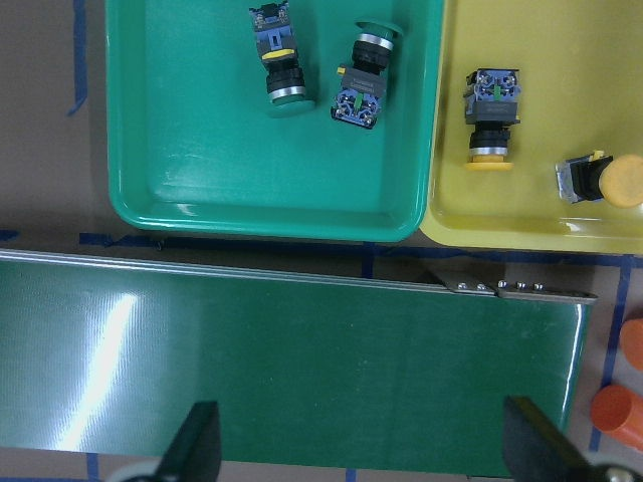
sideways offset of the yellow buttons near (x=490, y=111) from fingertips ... right 11.7 centimeters
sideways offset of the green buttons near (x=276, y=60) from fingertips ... left 4.7 centimeters
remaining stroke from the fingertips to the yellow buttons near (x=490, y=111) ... 21.9 centimeters
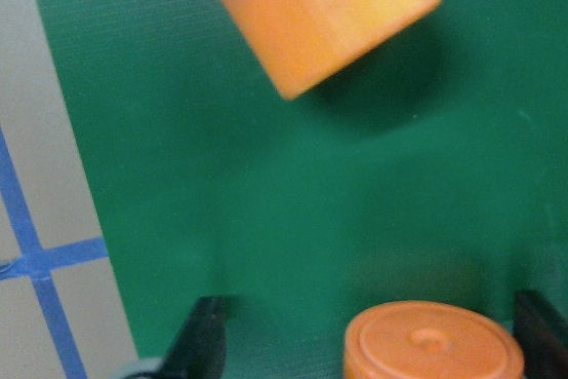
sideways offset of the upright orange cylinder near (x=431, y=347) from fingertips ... right 1.4 centimeters
